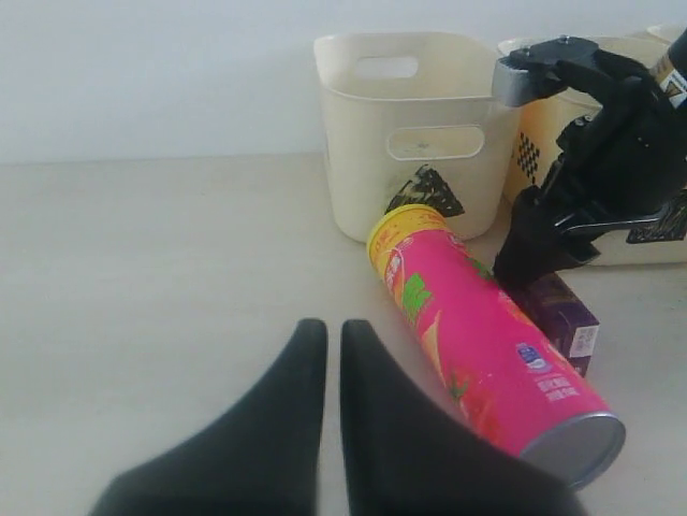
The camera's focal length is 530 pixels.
For this image, determine the depth of the spot at (221, 400).
[1] 34.5 cm
[2] 61.3 cm
[3] 109.0 cm
=> [1]
What distance separates the spot at (513, 248) from the camera?
[1] 34.6 cm
[2] 75.7 cm
=> [1]
Distance between the spot at (513, 248) and the spot at (419, 39) please
[1] 36.1 cm
[2] 17.0 cm
=> [1]
How much distance separates the camera from the spot at (419, 39)?
[1] 39.0 cm
[2] 61.8 cm
=> [2]
